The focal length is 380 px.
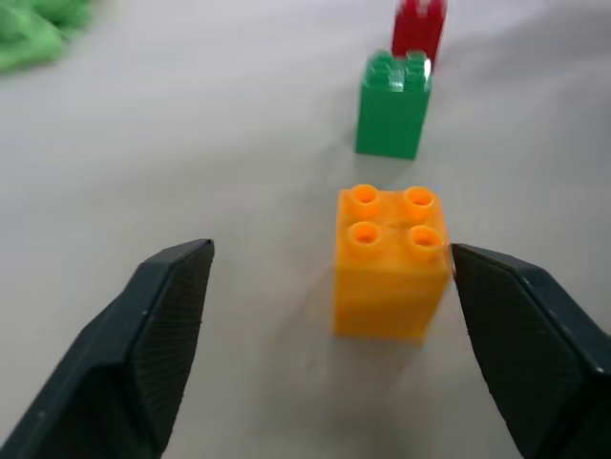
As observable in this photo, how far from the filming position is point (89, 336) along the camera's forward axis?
61 millimetres

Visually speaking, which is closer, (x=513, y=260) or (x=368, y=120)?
(x=513, y=260)

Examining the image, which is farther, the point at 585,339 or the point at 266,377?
the point at 266,377

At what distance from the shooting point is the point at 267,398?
0.113 meters

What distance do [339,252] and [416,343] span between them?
4.7cm

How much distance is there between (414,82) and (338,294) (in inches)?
4.43

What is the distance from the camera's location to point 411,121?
17.8 cm

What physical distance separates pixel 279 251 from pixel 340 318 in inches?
1.86

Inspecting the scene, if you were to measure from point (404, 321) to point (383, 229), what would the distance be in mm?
30

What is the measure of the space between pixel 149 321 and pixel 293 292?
0.081 m

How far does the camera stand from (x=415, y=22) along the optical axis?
8.53 inches

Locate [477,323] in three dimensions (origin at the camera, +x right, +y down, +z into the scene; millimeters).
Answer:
(41, 22, 88)

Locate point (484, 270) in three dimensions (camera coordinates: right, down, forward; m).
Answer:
(0.041, 0.009, 0.086)

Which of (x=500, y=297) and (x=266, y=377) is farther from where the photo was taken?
(x=266, y=377)

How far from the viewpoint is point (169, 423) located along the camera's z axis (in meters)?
0.069

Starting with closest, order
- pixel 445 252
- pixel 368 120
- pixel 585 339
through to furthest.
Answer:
pixel 585 339, pixel 445 252, pixel 368 120

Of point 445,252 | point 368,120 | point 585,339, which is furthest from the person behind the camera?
point 368,120

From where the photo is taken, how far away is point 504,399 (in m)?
0.073

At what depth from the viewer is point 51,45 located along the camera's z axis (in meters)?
0.282

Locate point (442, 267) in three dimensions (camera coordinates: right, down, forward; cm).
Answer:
(3.5, 0.9, 9.5)

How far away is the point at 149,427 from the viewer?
0.063 metres

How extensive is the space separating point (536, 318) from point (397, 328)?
0.183 feet

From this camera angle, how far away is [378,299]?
0.106 meters
